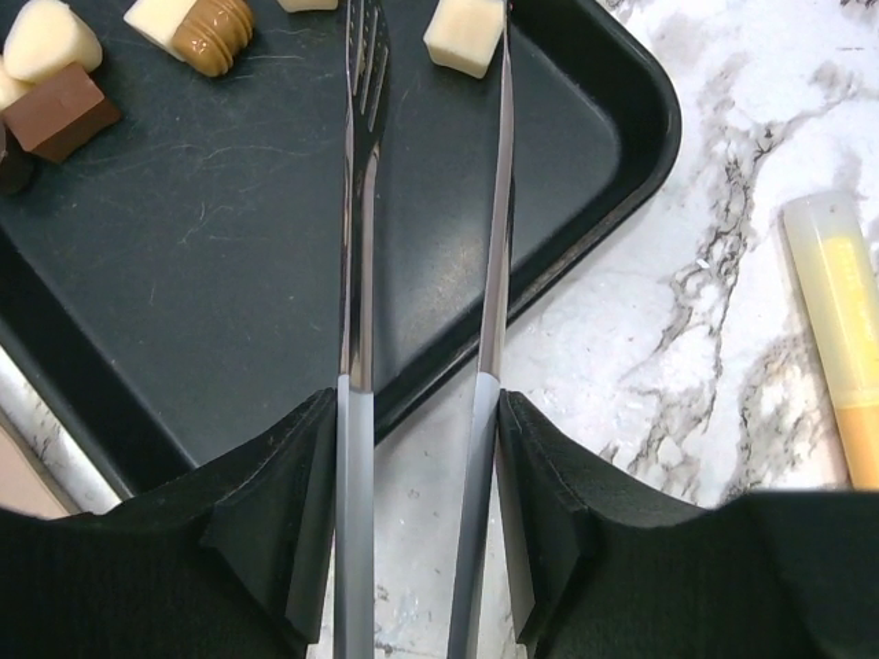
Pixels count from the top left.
With pixel columns counted from the left edge, is the centre column minus the brown square near (65, 110)'s column positive or negative?
Positive.
Would the claim 'the brown square near (65, 110) sits to the left of the yellow tube near (828, 247) from the camera's view' be accurate?
Yes.
Rotate this image 180 degrees: would the brown square near (65, 110) then appear lower than the yellow tube near (828, 247)?
Yes.
